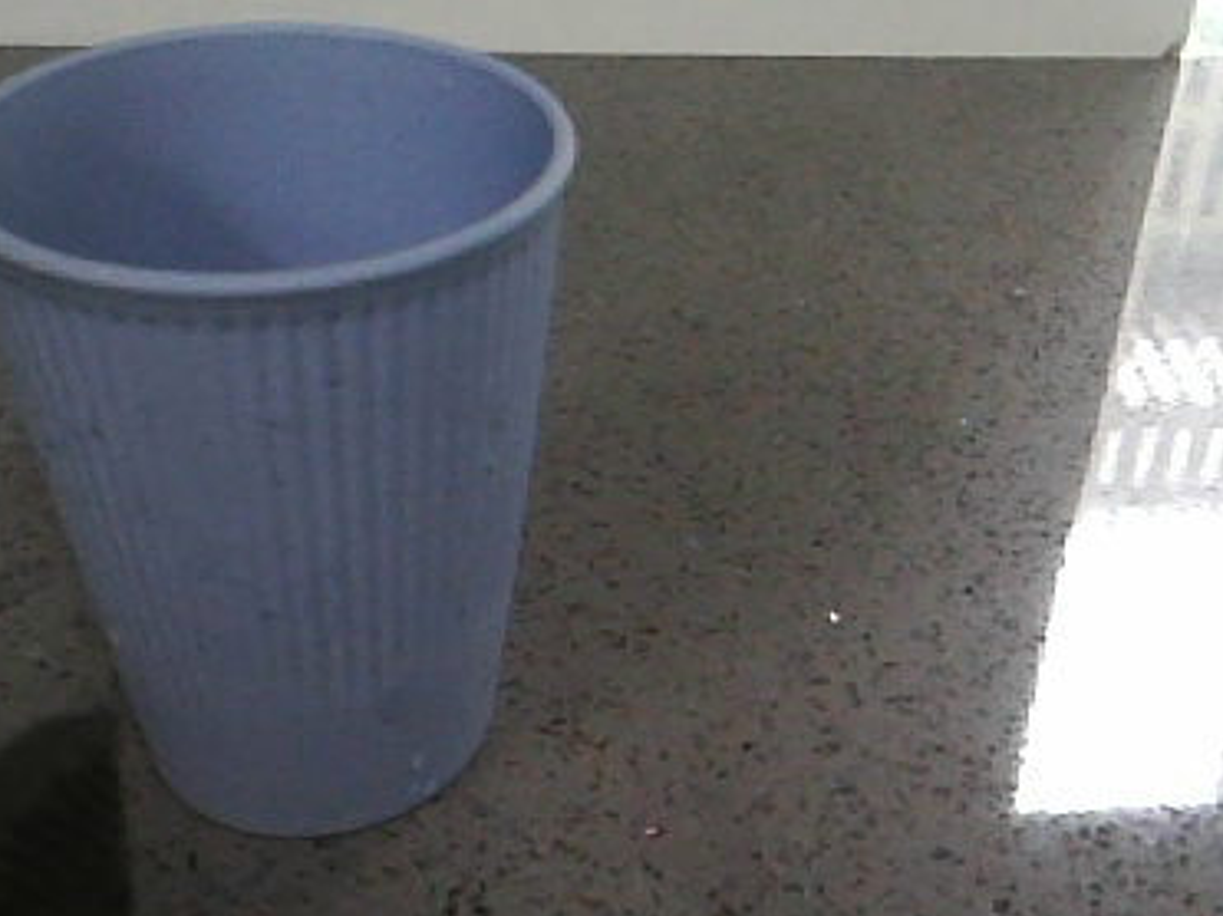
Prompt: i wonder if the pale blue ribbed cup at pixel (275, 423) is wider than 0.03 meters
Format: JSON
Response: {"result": true}

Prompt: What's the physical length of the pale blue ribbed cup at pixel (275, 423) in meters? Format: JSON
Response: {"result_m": 0.122}

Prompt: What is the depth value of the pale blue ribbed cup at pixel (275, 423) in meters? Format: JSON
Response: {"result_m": 0.200}

